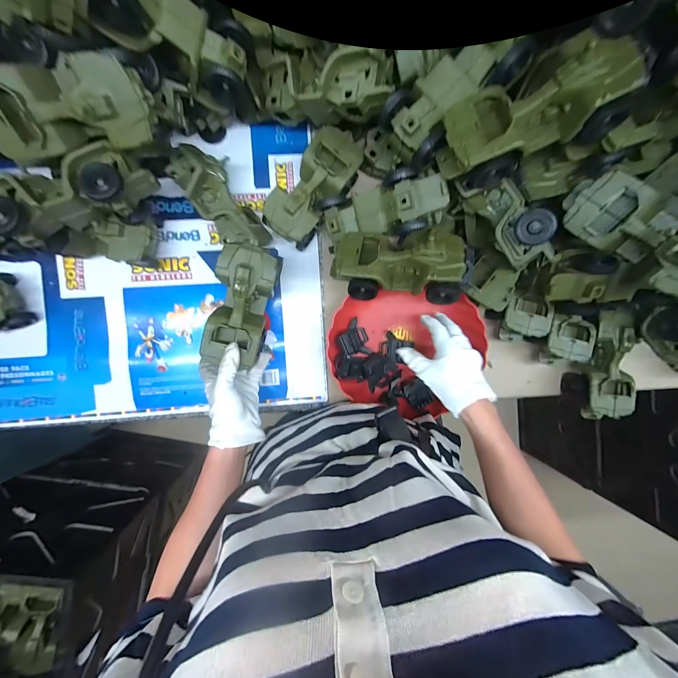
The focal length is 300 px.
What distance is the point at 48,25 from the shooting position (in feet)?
0.909

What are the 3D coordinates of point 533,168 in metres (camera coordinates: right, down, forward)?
(0.271, -0.237, 0.417)

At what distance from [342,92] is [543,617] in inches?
20.54

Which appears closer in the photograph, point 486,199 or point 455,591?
point 455,591

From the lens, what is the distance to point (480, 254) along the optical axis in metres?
0.462

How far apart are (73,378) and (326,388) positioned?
41.8cm

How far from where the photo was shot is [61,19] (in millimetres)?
279

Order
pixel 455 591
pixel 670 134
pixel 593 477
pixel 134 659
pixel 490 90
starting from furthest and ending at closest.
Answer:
pixel 593 477 > pixel 670 134 > pixel 490 90 > pixel 134 659 > pixel 455 591

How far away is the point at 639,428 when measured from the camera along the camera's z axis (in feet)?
2.640

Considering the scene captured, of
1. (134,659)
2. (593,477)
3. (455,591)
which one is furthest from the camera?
(593,477)

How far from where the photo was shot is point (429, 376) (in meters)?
0.415

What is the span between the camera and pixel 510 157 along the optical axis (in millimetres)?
342

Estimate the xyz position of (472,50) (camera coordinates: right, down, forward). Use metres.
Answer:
(0.152, -0.327, 0.340)

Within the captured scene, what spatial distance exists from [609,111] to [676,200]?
0.177 metres

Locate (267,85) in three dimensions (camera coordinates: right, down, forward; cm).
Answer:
(-9.9, -35.2, 41.6)

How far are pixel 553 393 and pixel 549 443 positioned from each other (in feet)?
2.322

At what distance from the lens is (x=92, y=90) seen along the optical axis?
1.009ft

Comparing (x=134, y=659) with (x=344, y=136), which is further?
(x=344, y=136)

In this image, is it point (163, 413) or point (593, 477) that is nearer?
point (163, 413)

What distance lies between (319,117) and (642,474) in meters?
1.149

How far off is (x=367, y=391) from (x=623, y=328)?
423 mm

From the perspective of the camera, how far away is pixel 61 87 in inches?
13.18

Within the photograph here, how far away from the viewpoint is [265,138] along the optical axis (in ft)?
1.652
